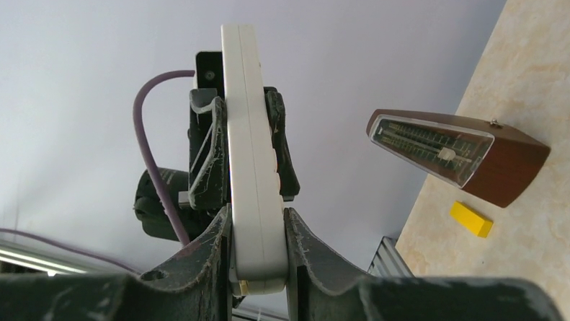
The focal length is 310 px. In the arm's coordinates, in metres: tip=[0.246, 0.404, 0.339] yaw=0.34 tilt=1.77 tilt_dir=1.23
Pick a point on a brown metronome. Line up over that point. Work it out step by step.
Brown metronome: pixel (475, 153)
Spot straight below the gripper: right of the image
Offset right in the image: about 0.082 m (measured parallel to the ground, though from here the point appears left of the landing spot)
Offset up in the image: about 0.239 m
Image right, in the arm's axes = (cos(yaw), sin(yaw)) = (cos(0.34), sin(0.34)) = (0.943, 0.333)
Image up, in the arm's axes = (-sin(yaw), cos(yaw)) = (-0.333, 0.943)
Move = offset right * image right + offset up * image up = 0.082 * (0.943, 0.333) + 0.239 * (-0.333, 0.943) = (-0.002, 0.253) m
Goal = tip + move = (0.246, 0.404) + (-0.002, 0.253) = (0.244, 0.657) m
Length of the move = sqrt((-0.002)^2 + 0.253^2) = 0.253 m
Lined up already (within 0.02 m)? 0.253 >= 0.02, so no
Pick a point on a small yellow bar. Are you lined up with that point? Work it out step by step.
Small yellow bar: pixel (467, 216)
Spot straight below the gripper: right of the image
Offset right in the image: about -0.003 m
Offset up in the image: about 0.293 m
Image right, in the arm's axes = (cos(yaw), sin(yaw)) = (cos(0.34), sin(0.34)) = (0.943, 0.333)
Image up, in the arm's axes = (-sin(yaw), cos(yaw)) = (-0.333, 0.943)
Move = offset right * image right + offset up * image up = -0.003 * (0.943, 0.333) + 0.293 * (-0.333, 0.943) = (-0.100, 0.275) m
Goal = tip + move = (0.246, 0.404) + (-0.100, 0.275) = (0.146, 0.679) m
Length of the move = sqrt((-0.100)^2 + 0.275^2) = 0.293 m
Lined up (within 0.02 m)? 0.293 >= 0.02, so no
